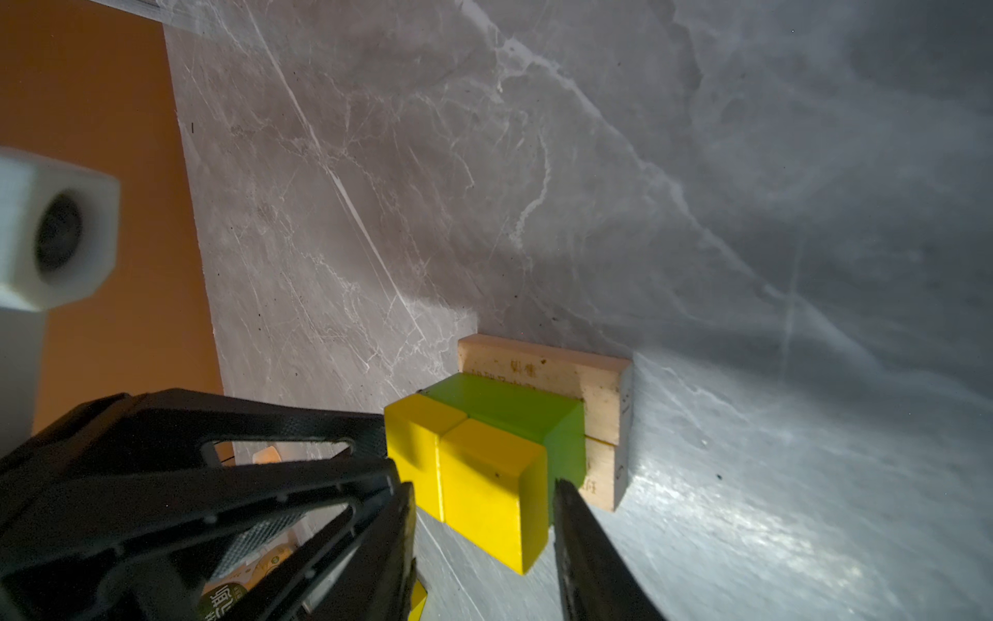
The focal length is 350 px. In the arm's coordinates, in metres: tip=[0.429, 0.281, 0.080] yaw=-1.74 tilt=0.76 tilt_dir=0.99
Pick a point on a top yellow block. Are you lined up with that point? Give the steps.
Top yellow block: pixel (422, 419)
Going straight down, the gripper lands at: (491, 492)
Offset right in the image ≈ -0.033 m
Offset up in the image ≈ 0.009 m
Image right, in the arm's axes = (cos(yaw), sin(yaw)) = (cos(-1.74), sin(-1.74)) = (-0.168, -0.986)
Image up, in the arm's axes = (-sin(yaw), cos(yaw)) = (0.986, -0.168)
Move = offset right × image right + offset up × image up = -0.033 × (-0.168, -0.986) + 0.009 × (0.986, -0.168) = (0.014, 0.031) m
New position = tip + move = (0.429, 0.281) + (0.014, 0.031) = (0.443, 0.312) m
Length of the move = √(0.014² + 0.031²) = 0.034 m
Lined up (within 0.02 m)? 0.034 ≥ 0.02, so no
